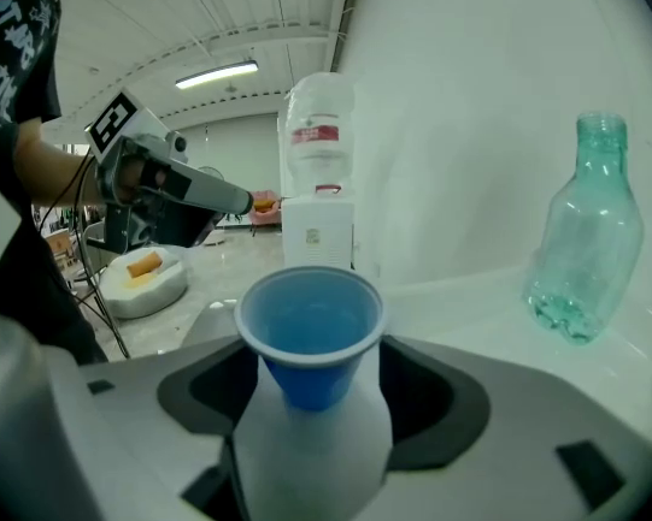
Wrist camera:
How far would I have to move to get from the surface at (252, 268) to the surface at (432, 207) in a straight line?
Straight line: 193.8cm.
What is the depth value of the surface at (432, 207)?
Looks like 58.7cm.
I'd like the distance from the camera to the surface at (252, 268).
It's about 204.6cm away.
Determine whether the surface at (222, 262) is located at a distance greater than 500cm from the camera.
no
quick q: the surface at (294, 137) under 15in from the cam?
no
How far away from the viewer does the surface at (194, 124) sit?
The camera is 289.5cm from the surface at (194, 124).
